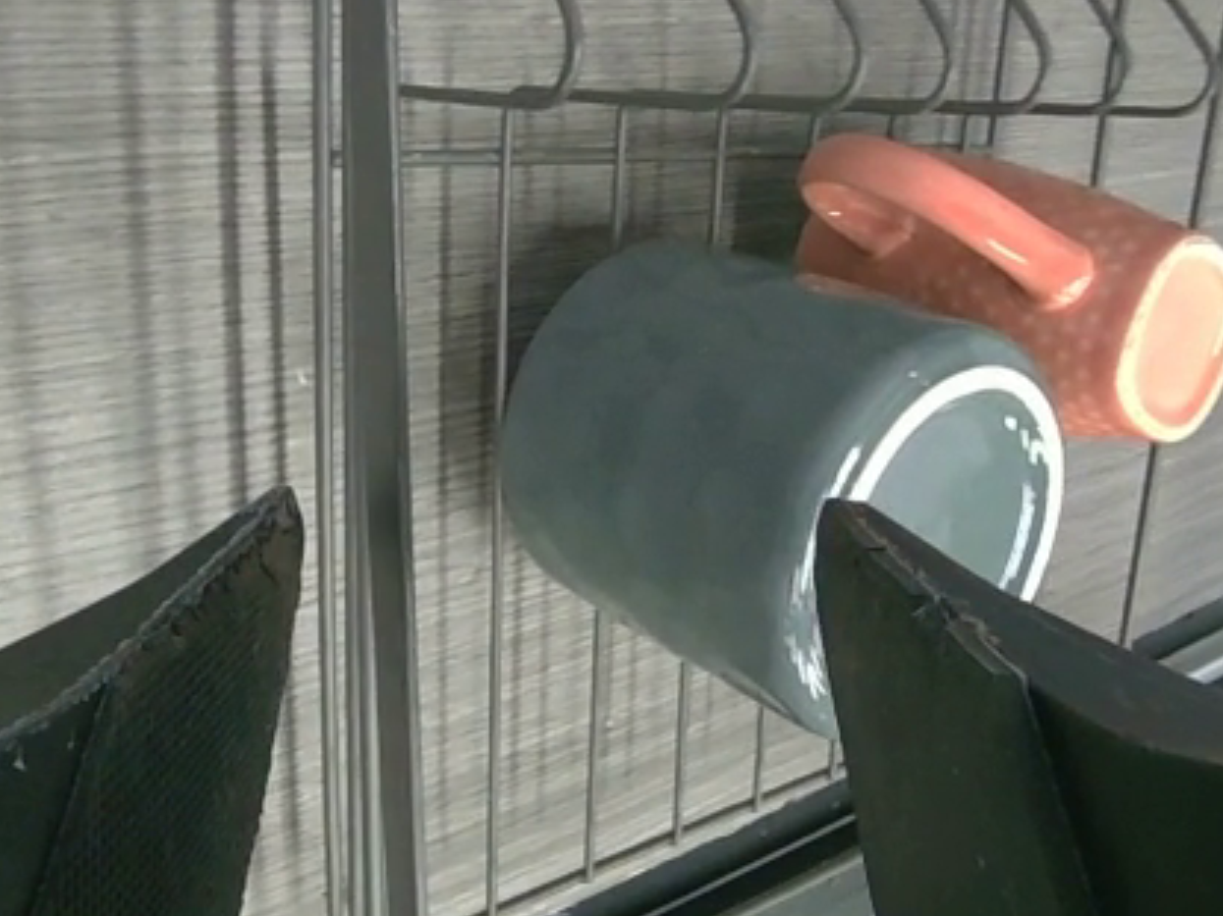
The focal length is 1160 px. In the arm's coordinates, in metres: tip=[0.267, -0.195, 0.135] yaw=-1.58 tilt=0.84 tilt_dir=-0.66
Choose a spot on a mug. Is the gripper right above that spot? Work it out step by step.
Mug: pixel (752, 469)
Going straight down, the gripper lands at: (254, 347)
Offset right in the picture ≈ 0.052 m
Offset up in the picture ≈ -0.010 m
Picture right, in the arm's axes = (cos(yaw), sin(yaw)) = (cos(-1.58), sin(-1.58)) = (-0.009, -1.000)
Picture up, in the arm's axes = (-sin(yaw), cos(yaw)) = (1.000, -0.009)
Move = offset right × picture right + offset up × picture up = 0.052 × (-0.009, -1.000) + (-0.010) × (1.000, -0.009) = (-0.010, -0.052) m
New position = tip + move = (0.267, -0.195) + (-0.010, -0.052) = (0.257, -0.247) m
Length of the move = √((-0.010)² + (-0.052)²) = 0.053 m
Lined up (within 0.02 m)? 0.053 ≥ 0.02, so no
